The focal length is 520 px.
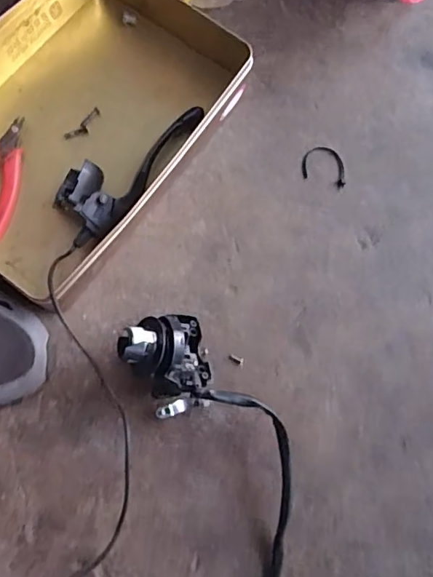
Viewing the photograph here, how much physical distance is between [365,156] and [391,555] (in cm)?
35.4

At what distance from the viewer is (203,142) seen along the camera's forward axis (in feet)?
1.643

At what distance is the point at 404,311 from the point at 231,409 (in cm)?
18.1

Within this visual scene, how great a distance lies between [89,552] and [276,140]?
0.398 metres

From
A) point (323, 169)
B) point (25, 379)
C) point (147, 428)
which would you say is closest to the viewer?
point (25, 379)

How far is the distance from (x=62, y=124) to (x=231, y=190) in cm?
18.3

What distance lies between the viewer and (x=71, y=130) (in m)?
0.496

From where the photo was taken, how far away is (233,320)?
473 mm

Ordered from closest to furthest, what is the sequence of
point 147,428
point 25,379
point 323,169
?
point 25,379
point 147,428
point 323,169

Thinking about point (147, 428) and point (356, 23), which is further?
point (356, 23)

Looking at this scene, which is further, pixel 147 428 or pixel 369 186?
pixel 369 186

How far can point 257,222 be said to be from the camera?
49.8 cm

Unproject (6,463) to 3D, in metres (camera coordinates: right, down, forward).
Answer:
(-0.175, 0.141, 0.443)

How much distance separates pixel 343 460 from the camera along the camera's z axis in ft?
1.524

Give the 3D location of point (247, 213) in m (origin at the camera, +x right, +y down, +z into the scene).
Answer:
(0.029, -0.075, 0.500)

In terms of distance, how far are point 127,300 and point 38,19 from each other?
0.986 feet

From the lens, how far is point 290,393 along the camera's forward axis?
0.469m

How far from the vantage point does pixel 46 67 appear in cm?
52.0

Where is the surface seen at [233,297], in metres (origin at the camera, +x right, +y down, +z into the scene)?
(0.015, 0.006, 0.476)

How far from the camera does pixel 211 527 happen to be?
1.487ft

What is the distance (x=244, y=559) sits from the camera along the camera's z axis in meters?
0.447

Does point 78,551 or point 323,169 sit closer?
point 78,551

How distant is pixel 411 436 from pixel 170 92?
383 mm
